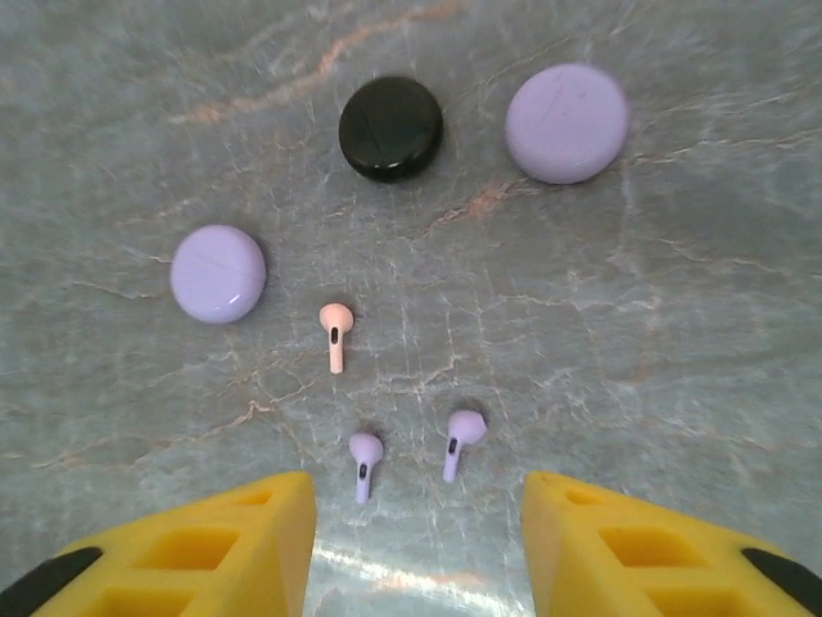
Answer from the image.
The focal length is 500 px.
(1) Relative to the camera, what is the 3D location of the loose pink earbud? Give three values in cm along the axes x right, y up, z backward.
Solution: -3.7, -1.3, -23.3
